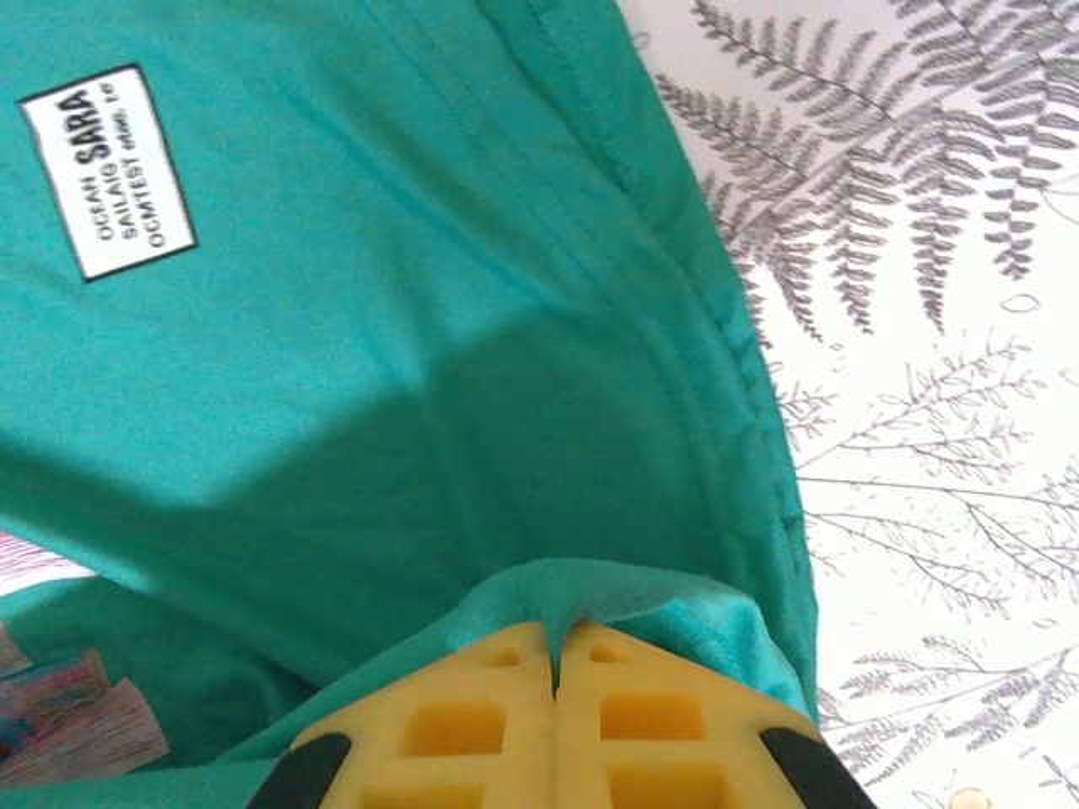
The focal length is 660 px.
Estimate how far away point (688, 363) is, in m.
0.165
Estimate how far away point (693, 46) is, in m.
0.162
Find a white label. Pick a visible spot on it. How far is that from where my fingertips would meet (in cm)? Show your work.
Where the fingertips would meet: at (552, 654), depth ≈ 9.3 cm
White label: at (103, 147), depth ≈ 17.0 cm
Forward = object depth - fingertip depth = 17.0 - 9.3 = 7.7 cm
Right of the fingertips ≈ -11.6 cm
Down from the fingertips ≈ -10.3 cm
Straight-line distance = √(forward² + right² + down²) = √(7.7² + (-11.6)² + (-10.3)²) = 17.3 cm
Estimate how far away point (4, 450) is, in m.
0.176
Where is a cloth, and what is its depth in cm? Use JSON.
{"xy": [447, 353], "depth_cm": 17.1}
